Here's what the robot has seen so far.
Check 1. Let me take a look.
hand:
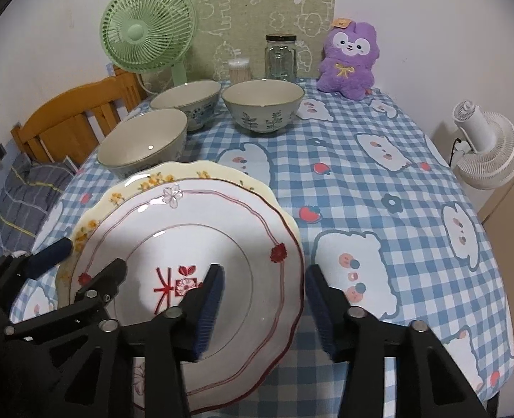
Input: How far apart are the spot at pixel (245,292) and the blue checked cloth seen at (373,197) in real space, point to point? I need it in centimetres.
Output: 19.0
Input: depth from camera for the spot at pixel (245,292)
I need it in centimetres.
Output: 14.9
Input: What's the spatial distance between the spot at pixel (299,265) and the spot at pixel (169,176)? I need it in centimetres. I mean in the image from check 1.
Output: 15.2
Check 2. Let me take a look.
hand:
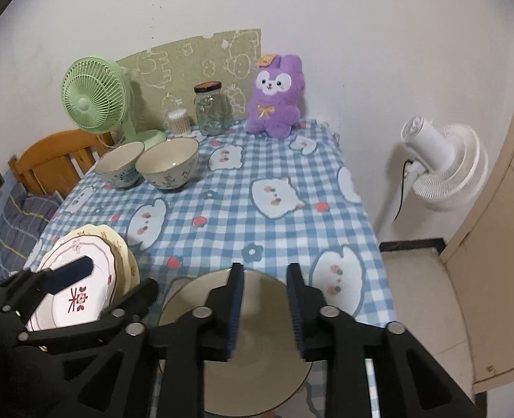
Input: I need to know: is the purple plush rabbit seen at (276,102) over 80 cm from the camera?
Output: no
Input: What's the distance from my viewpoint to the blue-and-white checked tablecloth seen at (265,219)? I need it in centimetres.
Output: 33.0
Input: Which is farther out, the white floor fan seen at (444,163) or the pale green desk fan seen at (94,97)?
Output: white floor fan
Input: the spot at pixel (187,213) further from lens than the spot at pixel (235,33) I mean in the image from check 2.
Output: no
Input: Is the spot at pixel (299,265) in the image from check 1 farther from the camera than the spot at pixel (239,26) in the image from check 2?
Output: no
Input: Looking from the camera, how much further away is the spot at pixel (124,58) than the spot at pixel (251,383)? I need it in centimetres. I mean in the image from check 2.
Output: 33.9
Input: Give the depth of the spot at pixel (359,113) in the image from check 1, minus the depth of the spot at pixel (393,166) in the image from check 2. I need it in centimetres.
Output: -29.9
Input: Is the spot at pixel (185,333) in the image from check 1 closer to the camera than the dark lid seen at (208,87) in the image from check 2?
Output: yes
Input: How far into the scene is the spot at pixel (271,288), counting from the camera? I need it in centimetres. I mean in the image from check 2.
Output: 17.3
